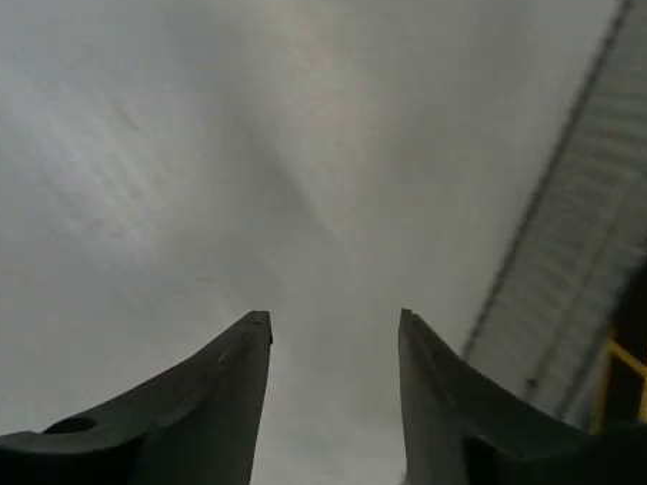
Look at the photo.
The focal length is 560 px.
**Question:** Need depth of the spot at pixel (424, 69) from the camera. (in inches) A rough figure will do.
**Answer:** 7 in.

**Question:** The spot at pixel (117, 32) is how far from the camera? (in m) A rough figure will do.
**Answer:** I'd estimate 0.17 m.

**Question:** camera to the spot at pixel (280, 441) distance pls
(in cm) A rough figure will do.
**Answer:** I'd estimate 23 cm.

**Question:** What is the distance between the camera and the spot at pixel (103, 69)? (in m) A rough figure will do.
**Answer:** About 0.17 m from the camera.

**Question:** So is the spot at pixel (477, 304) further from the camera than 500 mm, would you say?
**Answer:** No.

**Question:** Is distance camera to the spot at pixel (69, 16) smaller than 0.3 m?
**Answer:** Yes.

